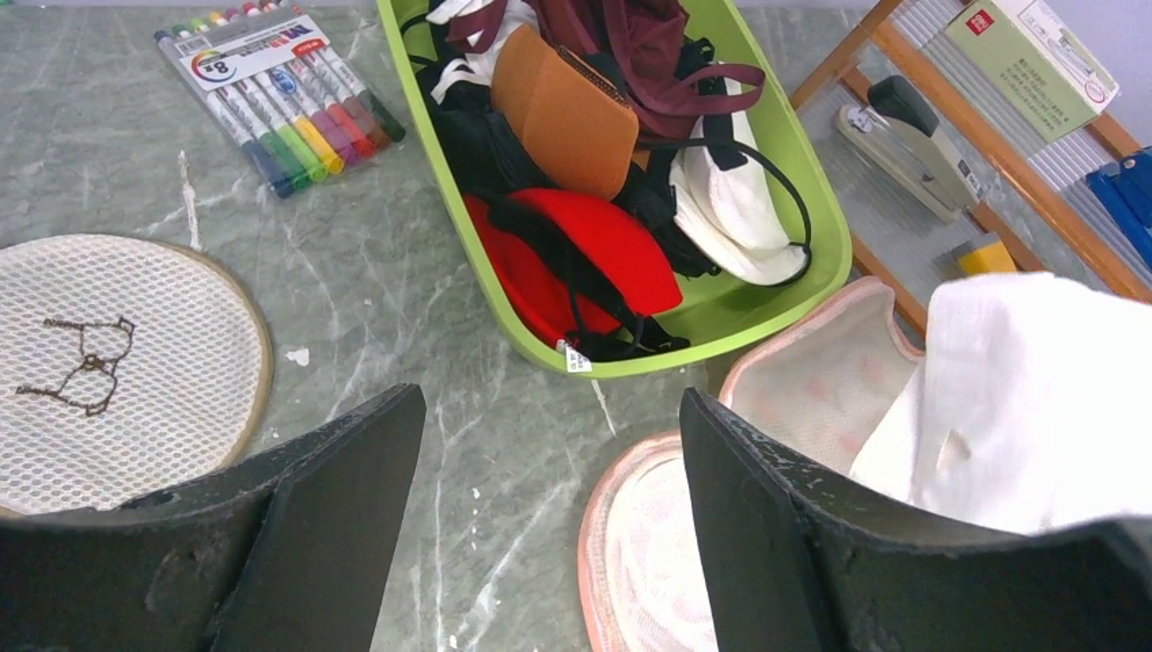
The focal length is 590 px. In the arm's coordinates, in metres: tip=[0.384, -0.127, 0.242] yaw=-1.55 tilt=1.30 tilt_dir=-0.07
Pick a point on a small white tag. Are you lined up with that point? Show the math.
Small white tag: at (578, 363)
Where the gripper would land if lowered vertically: (448, 499)
Offset right in the image ≈ 0.054 m
Offset up in the image ≈ 0.065 m
Image right, in the arm's axes = (cos(yaw), sin(yaw)) = (cos(-1.55), sin(-1.55)) = (0.021, -1.000)
Image up, in the arm's axes = (-sin(yaw), cos(yaw)) = (1.000, 0.021)
Move = offset right * image right + offset up * image up = 0.054 * (0.021, -1.000) + 0.065 * (1.000, 0.021) = (0.066, -0.053) m
Target = tip + move = (0.384, -0.127) + (0.066, -0.053) = (0.450, -0.180) m
Length of the move = sqrt(0.066^2 + (-0.053)^2) = 0.085 m
Lined up (within 0.02 m)? 0.085 >= 0.02, so no
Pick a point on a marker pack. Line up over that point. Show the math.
Marker pack: at (285, 95)
Where the gripper would land if lowered vertically: (448, 499)
Offset right in the image ≈ -0.137 m
Offset up in the image ≈ 0.258 m
Image right, in the arm's axes = (cos(yaw), sin(yaw)) = (cos(-1.55), sin(-1.55)) = (0.021, -1.000)
Image up, in the arm's axes = (-sin(yaw), cos(yaw)) = (1.000, 0.021)
Move = offset right * image right + offset up * image up = -0.137 * (0.021, -1.000) + 0.258 * (1.000, 0.021) = (0.255, 0.142) m
Target = tip + move = (0.384, -0.127) + (0.255, 0.142) = (0.639, 0.015) m
Length of the move = sqrt(0.255^2 + 0.142^2) = 0.292 m
Lined up before moving (within 0.02 m)? 0.292 >= 0.02, so no
